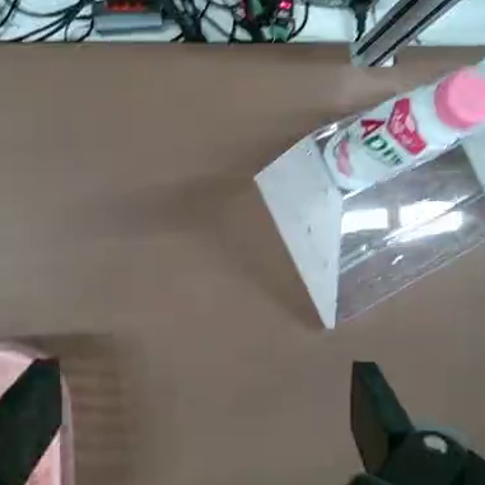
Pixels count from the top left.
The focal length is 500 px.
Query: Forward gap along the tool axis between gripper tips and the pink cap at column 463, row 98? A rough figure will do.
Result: 8 in
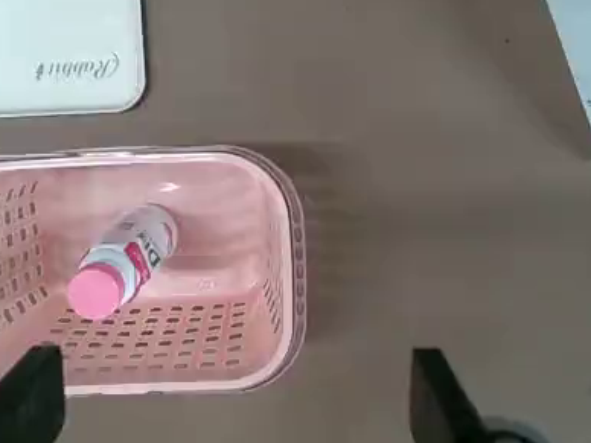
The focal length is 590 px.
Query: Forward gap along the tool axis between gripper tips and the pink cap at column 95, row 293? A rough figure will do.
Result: 10 in
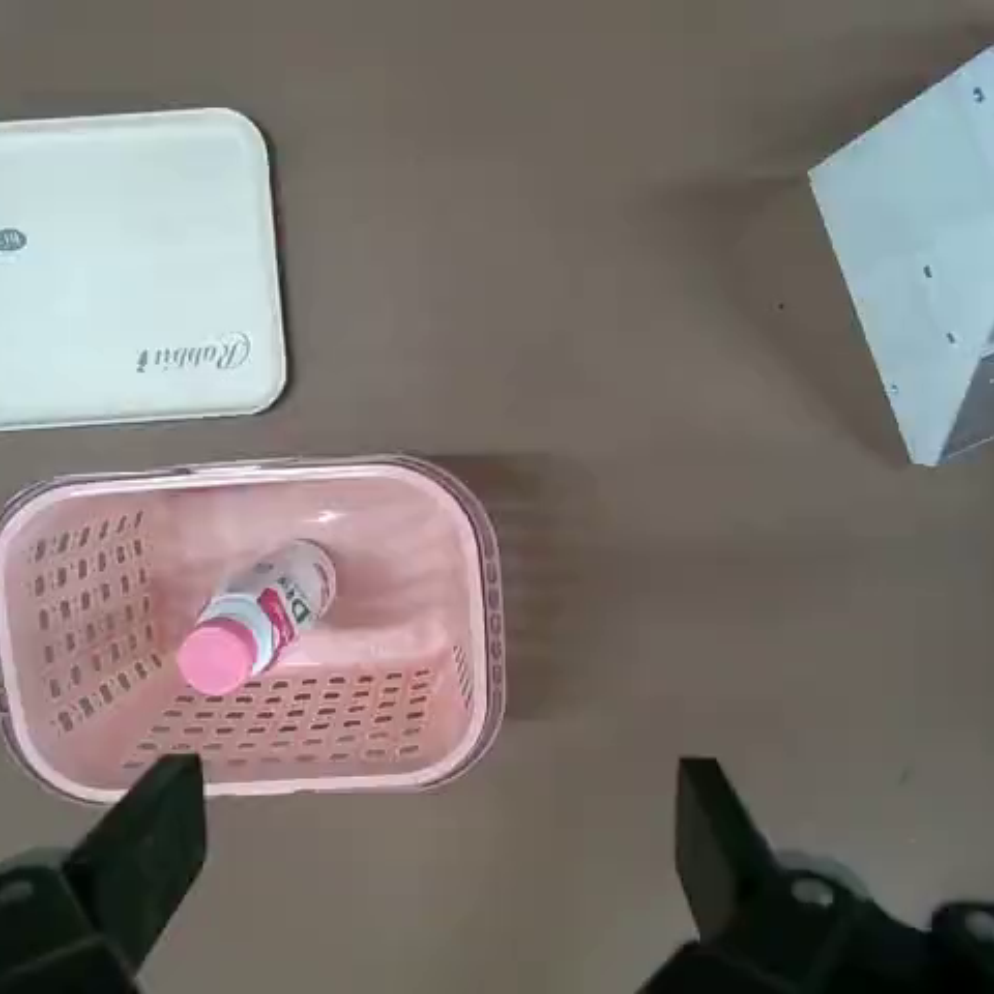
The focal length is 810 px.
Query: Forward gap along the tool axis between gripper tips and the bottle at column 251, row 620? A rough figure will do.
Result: 12 in
